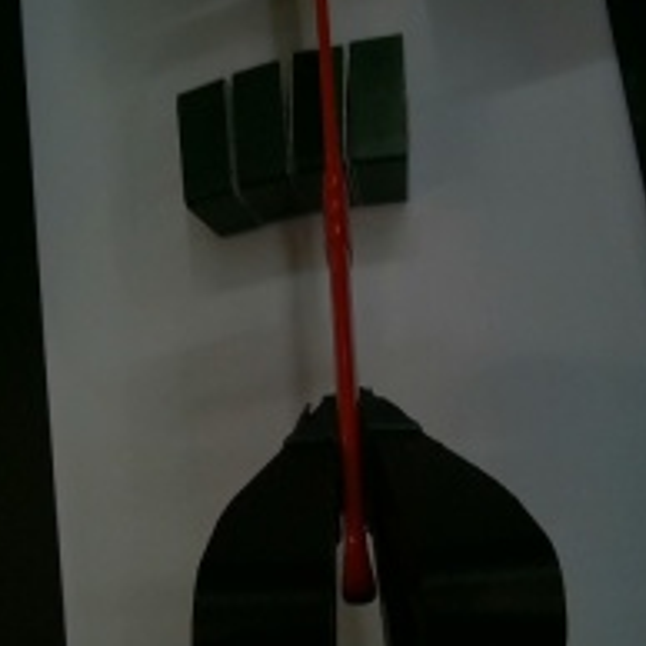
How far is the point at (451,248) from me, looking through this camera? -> 20.9cm
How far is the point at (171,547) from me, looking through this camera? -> 21.6cm
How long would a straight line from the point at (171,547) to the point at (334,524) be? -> 15.5cm
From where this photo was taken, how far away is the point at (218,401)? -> 22.0cm
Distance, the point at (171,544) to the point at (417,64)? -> 18.3cm
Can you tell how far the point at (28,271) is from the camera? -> 24.9cm
